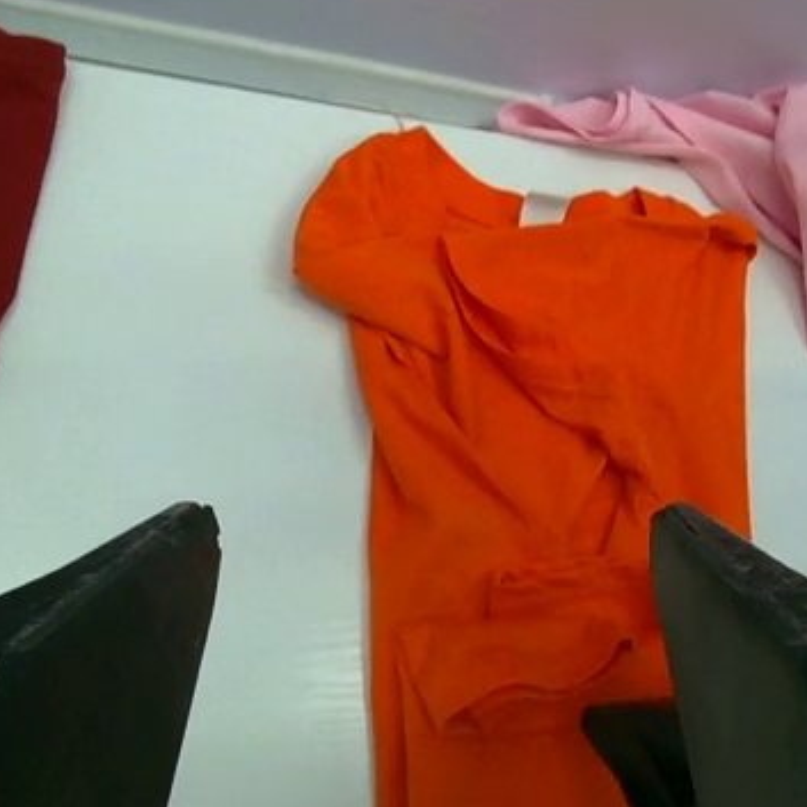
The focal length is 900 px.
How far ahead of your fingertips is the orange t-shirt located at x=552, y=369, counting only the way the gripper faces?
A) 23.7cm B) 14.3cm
A

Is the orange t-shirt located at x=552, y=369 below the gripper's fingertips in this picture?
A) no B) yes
A

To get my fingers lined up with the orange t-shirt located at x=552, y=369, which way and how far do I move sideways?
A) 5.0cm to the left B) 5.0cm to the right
B

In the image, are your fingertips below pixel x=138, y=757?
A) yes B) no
B

